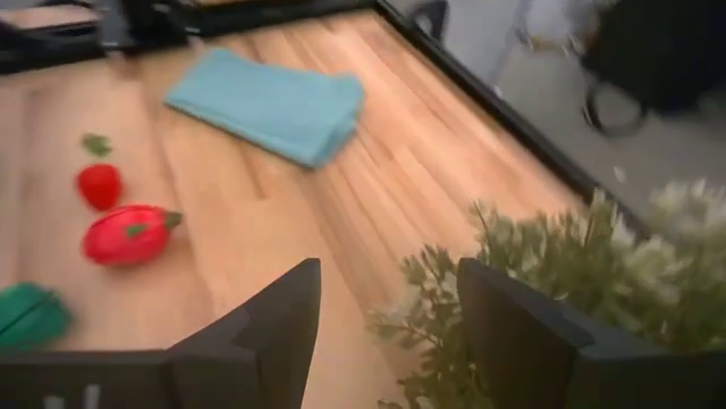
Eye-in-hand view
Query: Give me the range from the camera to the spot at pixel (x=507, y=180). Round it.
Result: 42 centimeters
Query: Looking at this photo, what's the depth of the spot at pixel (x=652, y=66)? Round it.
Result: 186 centimeters
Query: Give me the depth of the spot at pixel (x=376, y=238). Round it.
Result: 36 centimeters
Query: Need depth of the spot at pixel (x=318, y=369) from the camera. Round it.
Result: 28 centimeters
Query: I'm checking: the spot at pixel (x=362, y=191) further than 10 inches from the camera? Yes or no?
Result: yes
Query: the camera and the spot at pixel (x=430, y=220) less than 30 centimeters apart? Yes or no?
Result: no
